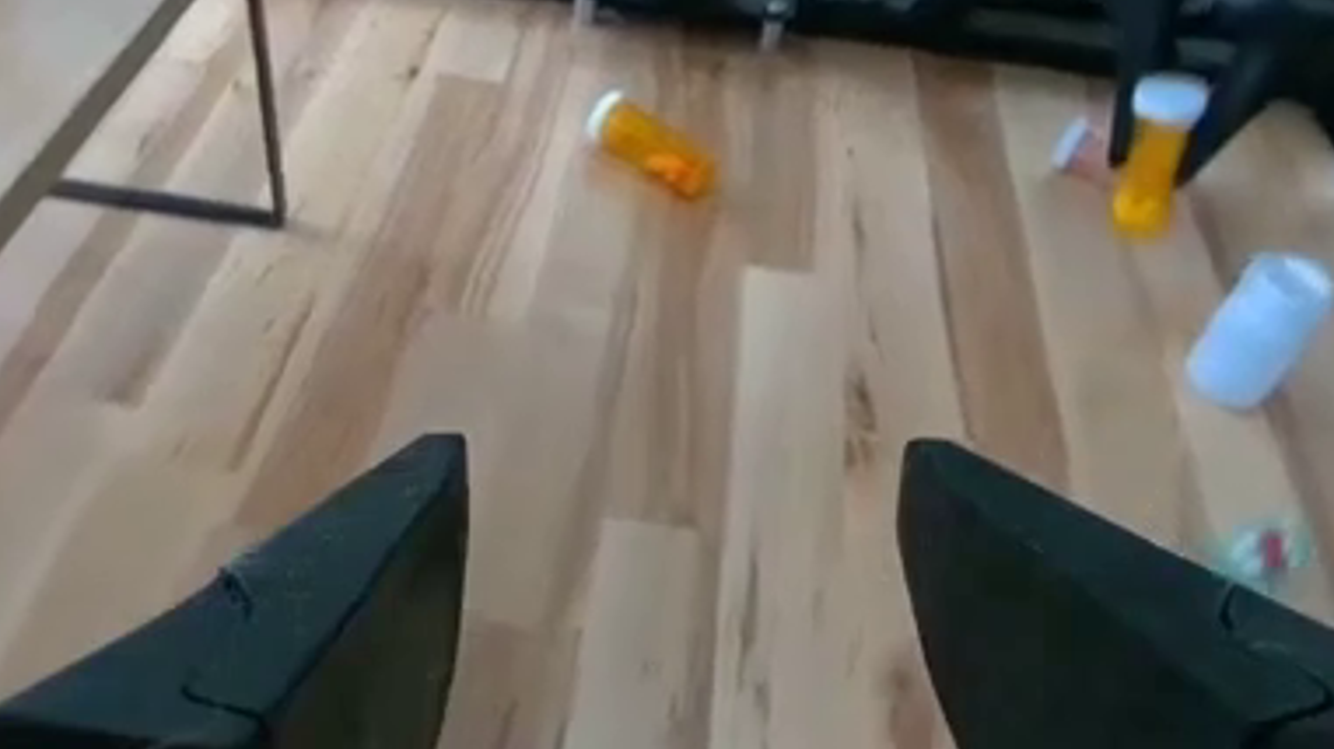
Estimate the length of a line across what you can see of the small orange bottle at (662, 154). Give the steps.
Real size: about 6.9 cm
Edges: (593, 108), (712, 188)
Size in pixels = sqrt((712 - 593)^2 + (188 - 108)^2) = 143 px
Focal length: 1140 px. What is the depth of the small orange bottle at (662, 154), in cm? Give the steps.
Depth = focal length * real size / size in pixels = 1140 * 6.9 / 143 = 55.0 cm
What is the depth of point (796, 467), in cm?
43.0
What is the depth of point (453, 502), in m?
0.093
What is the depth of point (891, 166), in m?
0.566
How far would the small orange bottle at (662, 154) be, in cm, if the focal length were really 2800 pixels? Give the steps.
Depth = focal length * real size / size in pixels = 2800 * 6.9 / 143 = 135.1 cm
